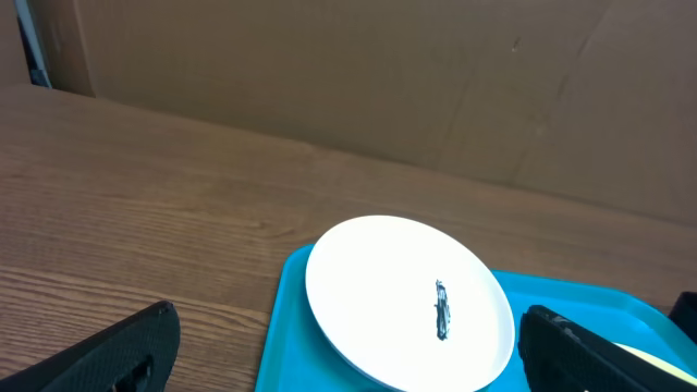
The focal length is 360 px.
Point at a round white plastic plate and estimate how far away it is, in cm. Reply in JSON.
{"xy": [381, 257], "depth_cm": 35.4}
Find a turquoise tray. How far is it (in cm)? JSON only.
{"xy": [303, 366], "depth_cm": 25.9}
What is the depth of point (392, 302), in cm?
31.9
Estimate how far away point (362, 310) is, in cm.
30.2
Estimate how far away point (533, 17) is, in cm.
49.1
